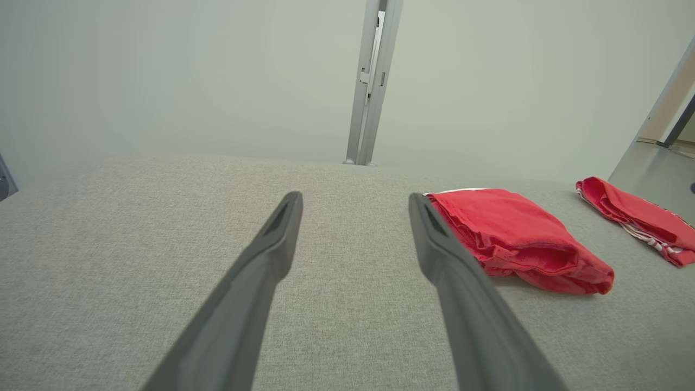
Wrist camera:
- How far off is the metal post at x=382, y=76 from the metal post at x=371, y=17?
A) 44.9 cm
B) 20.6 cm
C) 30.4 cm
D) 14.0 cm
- D
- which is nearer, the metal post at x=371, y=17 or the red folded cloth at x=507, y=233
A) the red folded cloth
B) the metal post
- A
